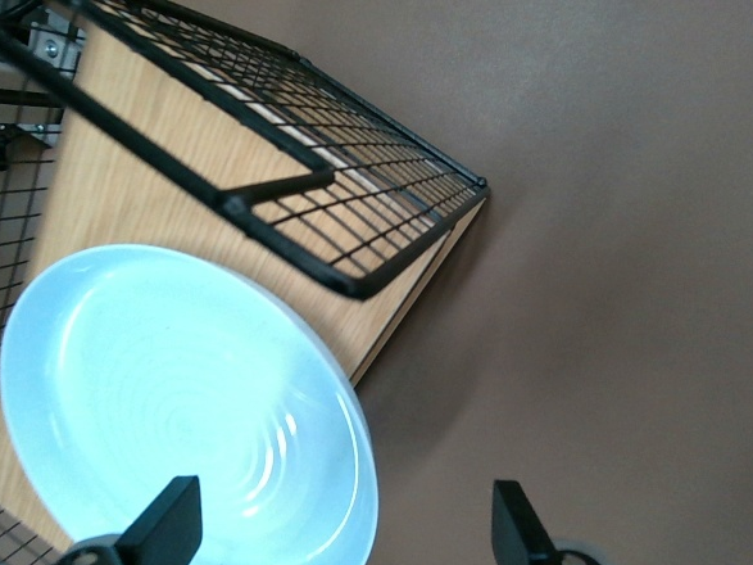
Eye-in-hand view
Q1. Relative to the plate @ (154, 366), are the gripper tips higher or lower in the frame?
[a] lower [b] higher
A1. a

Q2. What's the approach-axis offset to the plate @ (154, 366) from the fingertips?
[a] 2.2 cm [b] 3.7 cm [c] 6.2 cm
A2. c

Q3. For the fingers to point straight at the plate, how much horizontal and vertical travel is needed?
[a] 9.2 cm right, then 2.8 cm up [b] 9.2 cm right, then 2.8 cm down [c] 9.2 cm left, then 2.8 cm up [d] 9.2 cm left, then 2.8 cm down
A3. c

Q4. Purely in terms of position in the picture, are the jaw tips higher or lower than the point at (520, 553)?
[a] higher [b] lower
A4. a

